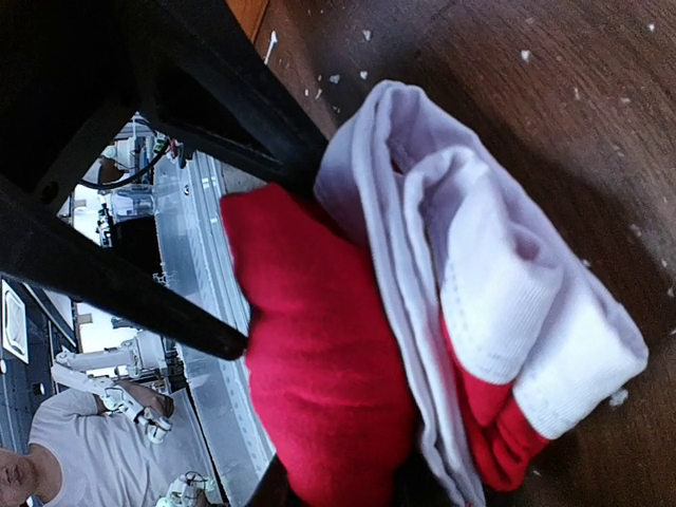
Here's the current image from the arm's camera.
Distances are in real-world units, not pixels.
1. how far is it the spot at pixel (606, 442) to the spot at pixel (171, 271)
Approx. 0.593 m
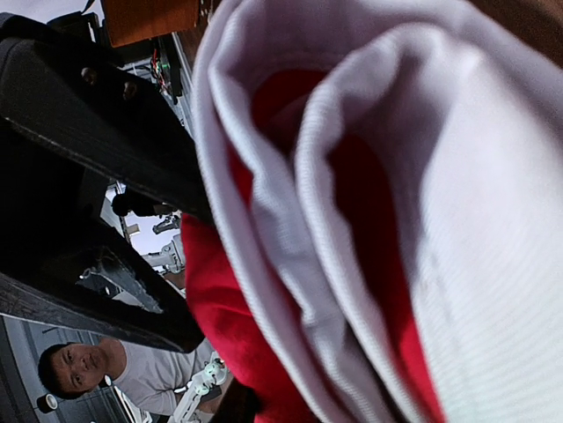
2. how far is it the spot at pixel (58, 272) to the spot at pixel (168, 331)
Approx. 0.049 m
